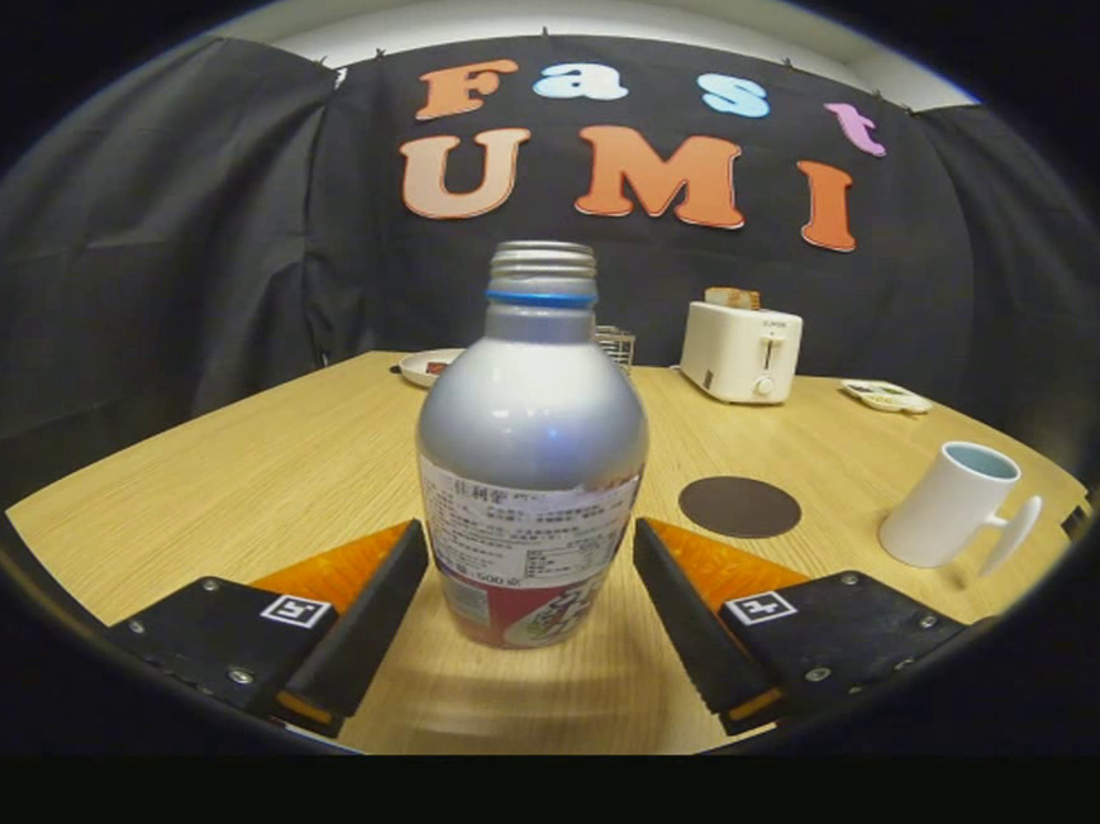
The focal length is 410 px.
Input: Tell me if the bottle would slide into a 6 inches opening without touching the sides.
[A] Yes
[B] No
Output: [A] Yes
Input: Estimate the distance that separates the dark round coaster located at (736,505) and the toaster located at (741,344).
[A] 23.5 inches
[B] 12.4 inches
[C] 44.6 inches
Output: [B] 12.4 inches
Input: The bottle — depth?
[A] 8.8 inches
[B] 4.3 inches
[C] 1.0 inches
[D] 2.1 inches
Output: [B] 4.3 inches
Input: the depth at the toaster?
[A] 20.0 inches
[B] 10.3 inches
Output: [A] 20.0 inches
